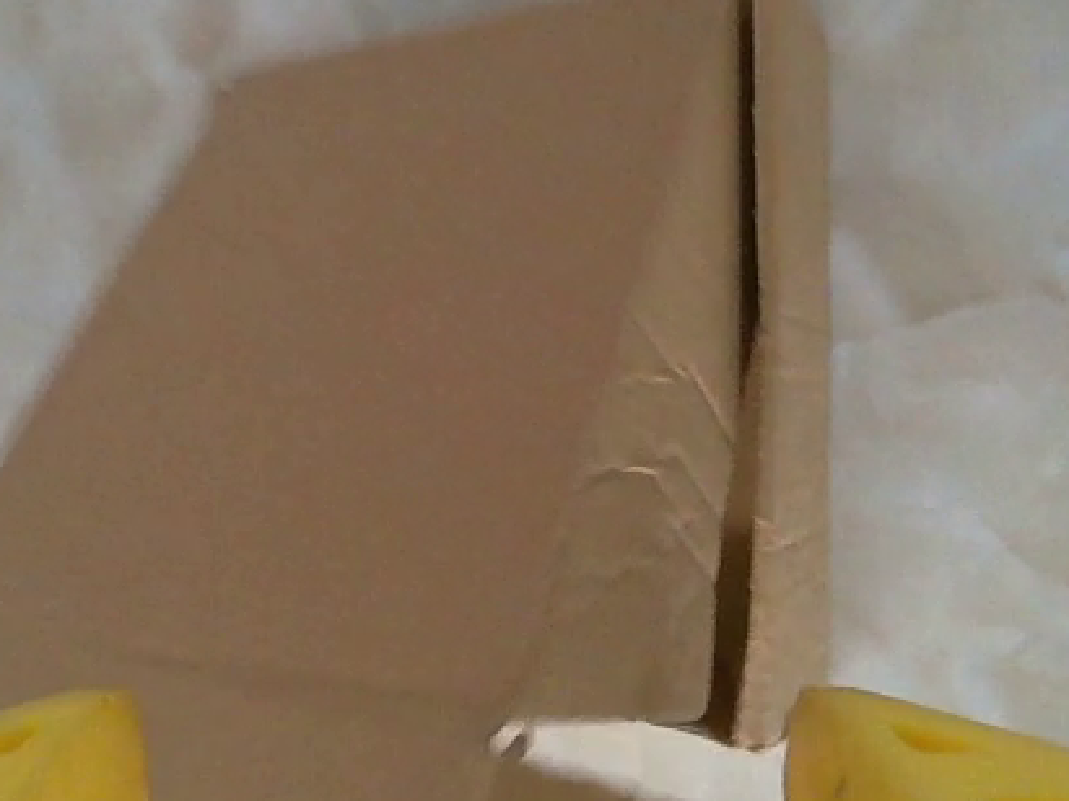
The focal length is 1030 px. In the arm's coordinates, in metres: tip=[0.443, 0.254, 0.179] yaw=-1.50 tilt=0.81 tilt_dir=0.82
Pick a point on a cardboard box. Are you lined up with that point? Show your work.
Cardboard box: pixel (364, 486)
Spot straight below the gripper: (888, 574)
Gap right in the image ≈ -0.055 m
Gap up in the image ≈ 0.022 m
Image right, in the arm's axes = (cos(yaw), sin(yaw)) = (cos(-1.50), sin(-1.50)) = (0.071, -0.997)
Image up, in the arm's axes = (-sin(yaw), cos(yaw)) = (0.997, 0.071)
Move = gap right × image right + gap up × image up = -0.055 × (0.071, -0.997) + 0.022 × (0.997, 0.071) = (0.018, 0.056) m
Goal = tip + move = (0.443, 0.254) + (0.018, 0.056) = (0.461, 0.310) m
Length of the move = √(0.018² + 0.056²) = 0.059 m
Lined up (within 0.02 m)? 0.059 ≥ 0.02, so no
